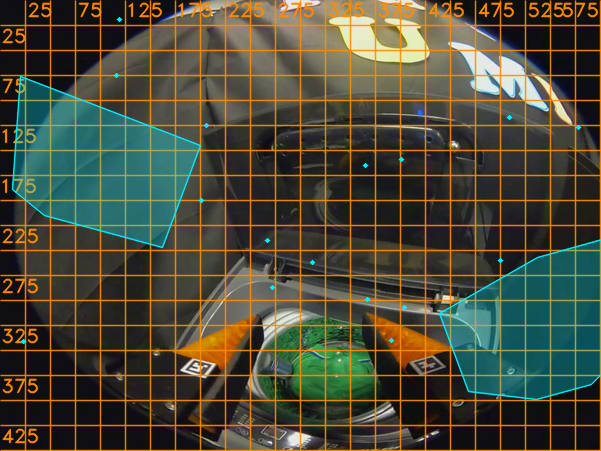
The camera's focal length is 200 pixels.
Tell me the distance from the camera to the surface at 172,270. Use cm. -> 59.0 cm
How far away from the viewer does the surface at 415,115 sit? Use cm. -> 11.6 cm
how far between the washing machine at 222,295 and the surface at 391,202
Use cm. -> 26.9 cm
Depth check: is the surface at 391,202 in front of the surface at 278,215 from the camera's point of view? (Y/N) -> Y
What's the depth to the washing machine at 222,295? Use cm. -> 27.6 cm
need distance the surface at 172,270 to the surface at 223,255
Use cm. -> 20.6 cm
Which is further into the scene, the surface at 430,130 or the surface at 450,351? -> The surface at 430,130
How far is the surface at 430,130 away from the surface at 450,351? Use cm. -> 16.8 cm
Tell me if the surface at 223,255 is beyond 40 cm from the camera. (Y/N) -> Y
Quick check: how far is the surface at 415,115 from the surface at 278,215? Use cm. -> 20.1 cm
